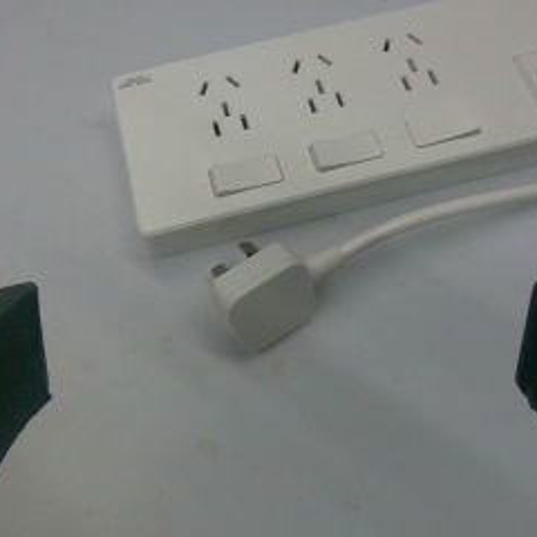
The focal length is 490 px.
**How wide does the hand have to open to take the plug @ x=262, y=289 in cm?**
Something like 3.5 cm.

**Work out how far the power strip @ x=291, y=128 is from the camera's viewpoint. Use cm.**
Estimated at 21.3 cm.

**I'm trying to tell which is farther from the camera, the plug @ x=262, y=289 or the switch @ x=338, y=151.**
The farther one is the switch.

